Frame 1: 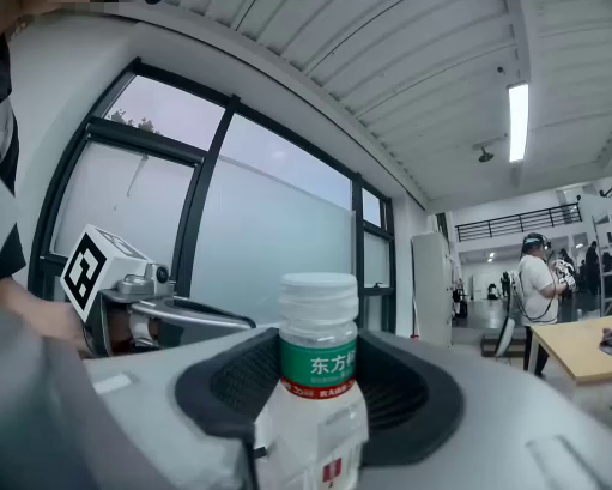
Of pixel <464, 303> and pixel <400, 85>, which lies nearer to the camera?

pixel <400, 85>

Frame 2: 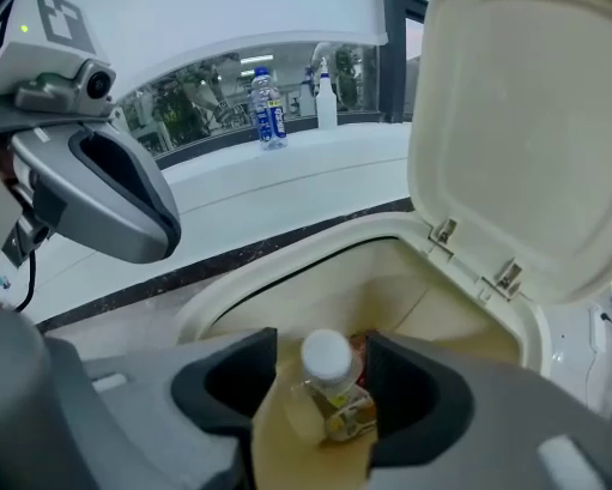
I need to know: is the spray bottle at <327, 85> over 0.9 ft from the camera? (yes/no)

yes

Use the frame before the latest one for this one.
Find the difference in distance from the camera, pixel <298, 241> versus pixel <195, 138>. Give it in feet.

1.8

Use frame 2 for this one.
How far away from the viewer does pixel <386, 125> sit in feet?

2.3

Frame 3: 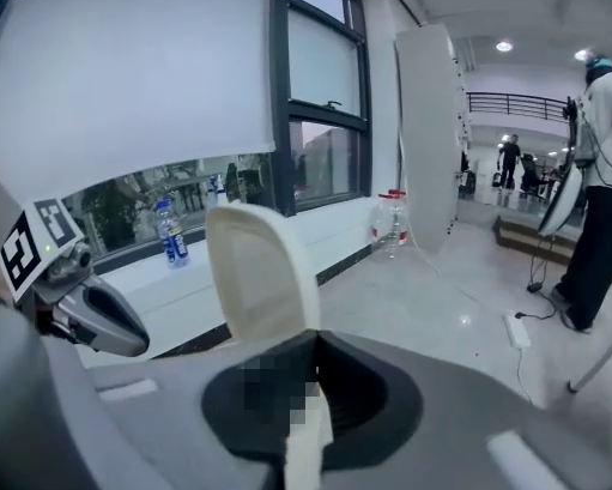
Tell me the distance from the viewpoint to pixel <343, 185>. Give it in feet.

5.2

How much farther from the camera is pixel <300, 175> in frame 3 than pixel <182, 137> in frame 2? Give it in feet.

1.9

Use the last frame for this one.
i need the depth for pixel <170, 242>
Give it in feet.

1.9

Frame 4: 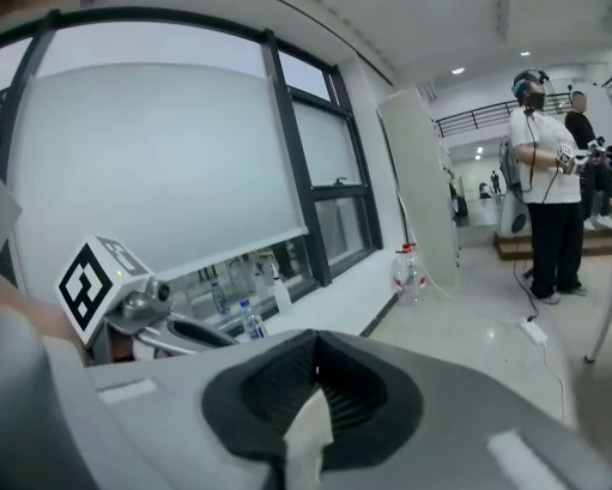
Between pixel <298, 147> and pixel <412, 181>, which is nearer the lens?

pixel <298, 147>

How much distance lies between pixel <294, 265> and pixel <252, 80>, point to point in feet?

4.6

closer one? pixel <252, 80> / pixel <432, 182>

pixel <252, 80>

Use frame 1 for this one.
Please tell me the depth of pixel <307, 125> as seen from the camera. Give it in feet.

5.3

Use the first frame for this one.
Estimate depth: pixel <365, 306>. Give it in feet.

7.3

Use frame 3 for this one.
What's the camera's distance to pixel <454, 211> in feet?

4.7

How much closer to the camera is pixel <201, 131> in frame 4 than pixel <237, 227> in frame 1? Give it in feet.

1.4

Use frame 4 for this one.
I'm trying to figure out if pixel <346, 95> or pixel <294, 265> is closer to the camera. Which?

pixel <294, 265>

